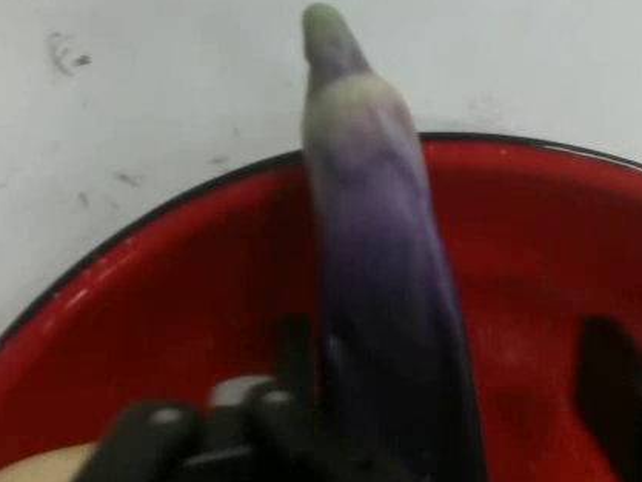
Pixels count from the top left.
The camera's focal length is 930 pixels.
Estimate how far pixel column 524, row 8 lies from pixel column 585, row 290 in the physical scene. Use cm.
Answer:
~8.6 centimeters
When you look at this picture and think about how far things are from the camera, which would you say is nearer, pixel column 585, row 290 or pixel column 524, row 8?
Answer:
pixel column 585, row 290
Pixel column 5, row 182 — depth? Use cm.
Answer:
~25.9 centimeters
Who's closer to the camera, pixel column 151, row 122 or pixel column 504, row 304?
Answer:
pixel column 504, row 304
Quick one: depth of pixel column 424, row 62? Use cm.
Answer:
~25.8 centimeters
